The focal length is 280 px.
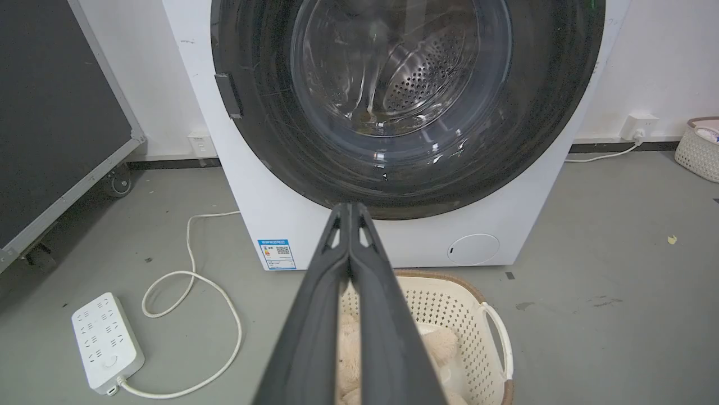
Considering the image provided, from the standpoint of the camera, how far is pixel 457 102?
0.448 meters

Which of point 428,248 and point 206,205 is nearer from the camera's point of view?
point 428,248

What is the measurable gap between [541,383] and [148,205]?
1232 mm

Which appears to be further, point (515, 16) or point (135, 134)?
point (135, 134)

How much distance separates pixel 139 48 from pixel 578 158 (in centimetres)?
160.0

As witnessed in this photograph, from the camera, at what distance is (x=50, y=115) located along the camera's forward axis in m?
0.717

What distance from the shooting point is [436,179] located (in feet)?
1.467

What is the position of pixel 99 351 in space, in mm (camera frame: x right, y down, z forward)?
(-534, 321, 543)

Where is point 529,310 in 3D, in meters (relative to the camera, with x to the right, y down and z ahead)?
(0.381, 0.250, 0.592)

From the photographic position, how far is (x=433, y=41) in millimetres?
396

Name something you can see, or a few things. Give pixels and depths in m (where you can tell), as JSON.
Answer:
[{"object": "dark wheeled panel", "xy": [55, 112], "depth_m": 0.732}, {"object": "glass", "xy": [415, 85]}, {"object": "door", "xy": [269, 134], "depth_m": 0.414}]

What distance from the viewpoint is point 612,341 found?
527 mm

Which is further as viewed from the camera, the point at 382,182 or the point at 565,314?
the point at 565,314

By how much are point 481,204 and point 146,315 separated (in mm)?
790

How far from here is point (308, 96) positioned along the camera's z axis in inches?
16.79

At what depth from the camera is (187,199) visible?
979 millimetres

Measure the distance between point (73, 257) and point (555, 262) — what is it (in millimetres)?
1371

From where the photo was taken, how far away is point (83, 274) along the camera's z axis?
2.440 feet
